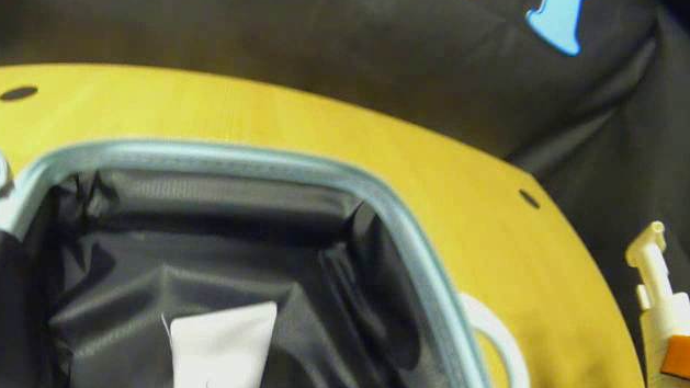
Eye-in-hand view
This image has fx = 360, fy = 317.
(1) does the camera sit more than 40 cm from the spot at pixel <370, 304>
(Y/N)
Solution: N
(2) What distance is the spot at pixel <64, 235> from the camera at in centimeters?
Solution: 16.3
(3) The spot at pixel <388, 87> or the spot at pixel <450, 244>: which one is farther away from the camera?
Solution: spot at pixel <388, 87>
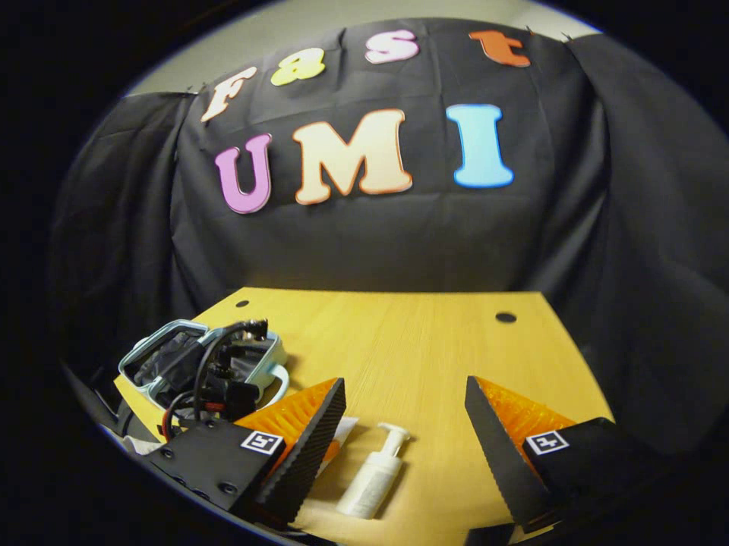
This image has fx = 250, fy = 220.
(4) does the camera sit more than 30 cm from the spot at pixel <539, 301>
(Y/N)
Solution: Y
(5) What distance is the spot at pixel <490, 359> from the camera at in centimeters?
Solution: 37.8
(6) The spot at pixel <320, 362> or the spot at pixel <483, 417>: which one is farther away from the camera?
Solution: spot at pixel <320, 362>
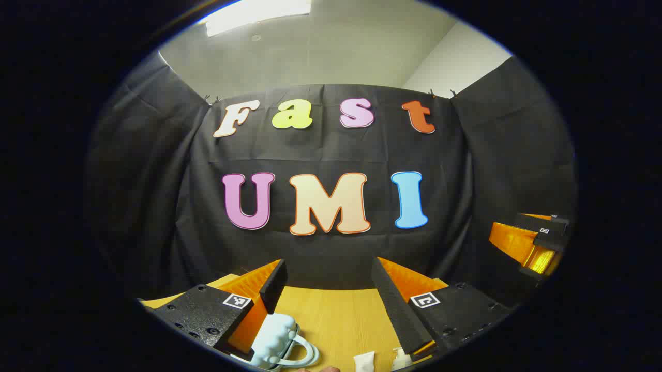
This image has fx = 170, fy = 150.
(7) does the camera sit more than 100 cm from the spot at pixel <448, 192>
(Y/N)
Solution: N
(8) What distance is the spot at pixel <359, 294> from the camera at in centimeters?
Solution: 62.8
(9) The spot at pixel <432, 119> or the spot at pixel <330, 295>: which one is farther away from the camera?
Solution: spot at pixel <432, 119>
